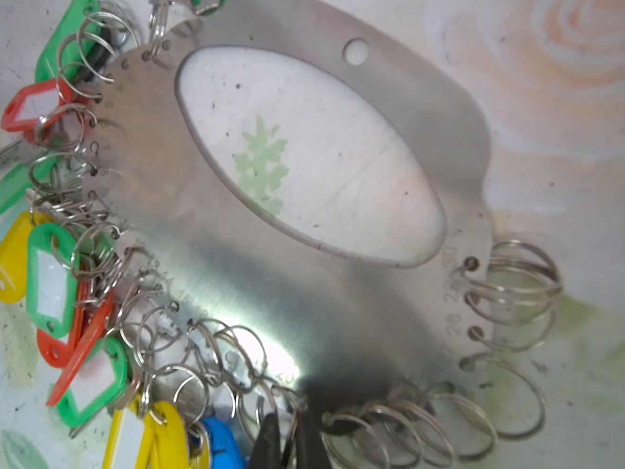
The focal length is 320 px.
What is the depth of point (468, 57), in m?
0.100
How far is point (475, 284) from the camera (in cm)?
9.9
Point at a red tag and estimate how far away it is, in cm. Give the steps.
Position in the image: (93, 333)
Opposite edges: (46, 405), (114, 300)
Apparent size = √((114 - 46)² + (405 - 300)²) = 125 px
Physical size ≈ 5.2 cm
Distance = focal length · physical size / apparent size = 320 · 5.2 / 125 = 13.3 cm
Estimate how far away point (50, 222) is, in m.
0.129
